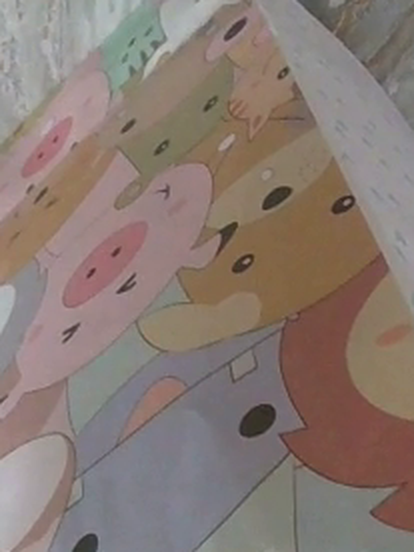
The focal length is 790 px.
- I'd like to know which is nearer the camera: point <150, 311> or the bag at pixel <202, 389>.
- the bag at pixel <202, 389>
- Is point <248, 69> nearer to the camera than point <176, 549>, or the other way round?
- point <176, 549>
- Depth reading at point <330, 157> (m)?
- 0.151 m
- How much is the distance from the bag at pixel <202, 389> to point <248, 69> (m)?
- 0.098 m
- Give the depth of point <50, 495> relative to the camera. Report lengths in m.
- 0.149 m
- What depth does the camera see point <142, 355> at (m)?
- 0.154 m
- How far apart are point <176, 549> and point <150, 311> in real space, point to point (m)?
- 0.055 m
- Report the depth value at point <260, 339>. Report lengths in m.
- 0.131 m
